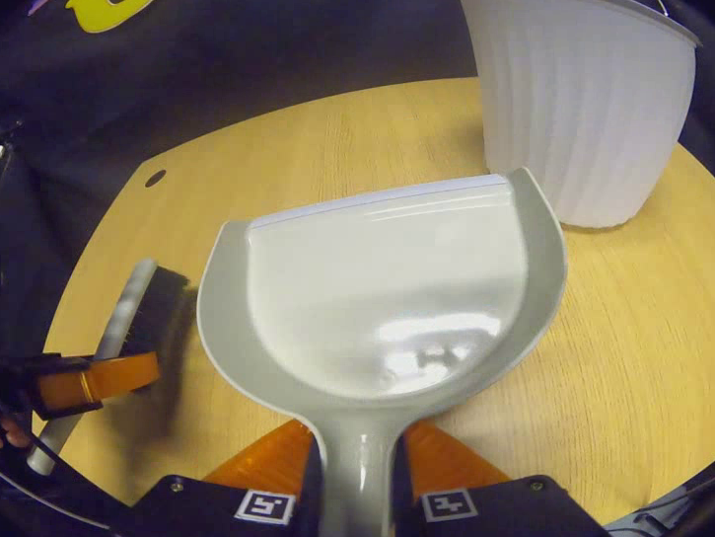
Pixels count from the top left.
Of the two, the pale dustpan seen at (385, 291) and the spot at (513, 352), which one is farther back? pale dustpan seen at (385, 291)
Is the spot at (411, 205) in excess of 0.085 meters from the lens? yes
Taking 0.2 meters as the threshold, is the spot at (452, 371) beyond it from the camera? no
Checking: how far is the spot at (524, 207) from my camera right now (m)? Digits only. 0.154
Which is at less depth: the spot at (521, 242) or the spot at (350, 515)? spot at (350, 515)
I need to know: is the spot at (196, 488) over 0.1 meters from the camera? no
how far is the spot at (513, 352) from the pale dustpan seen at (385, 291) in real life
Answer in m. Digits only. 0.071
